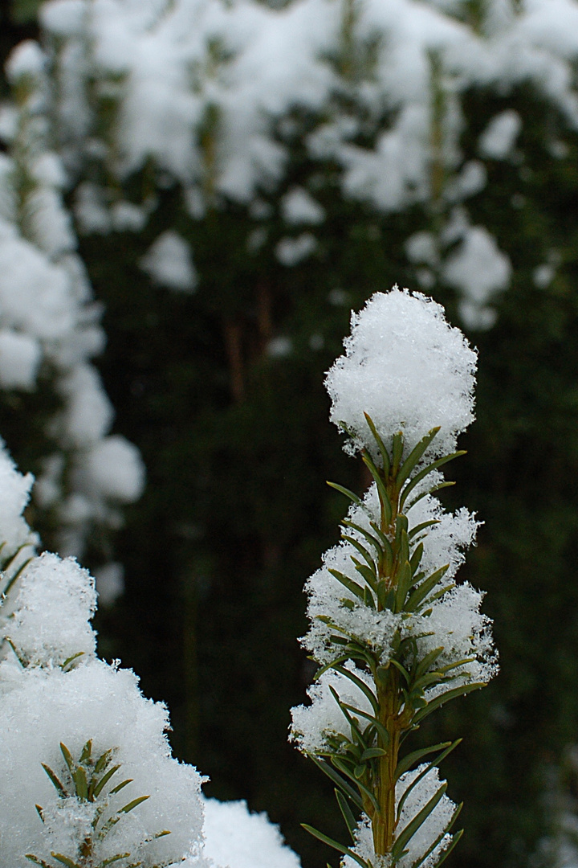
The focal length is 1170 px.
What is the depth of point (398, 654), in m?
0.306
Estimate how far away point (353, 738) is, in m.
0.314
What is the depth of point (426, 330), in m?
0.316
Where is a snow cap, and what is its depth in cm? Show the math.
Location: (403, 373)
Edges: (401, 290), (406, 452)
Span in pixels = √((406 − 401)² + (452 − 290)²) = 162 px
Physical span ≈ 4.3 cm
Depth = focal length × physical span / span in pixels = 1170 × 4.3 / 162 = 31.1 cm
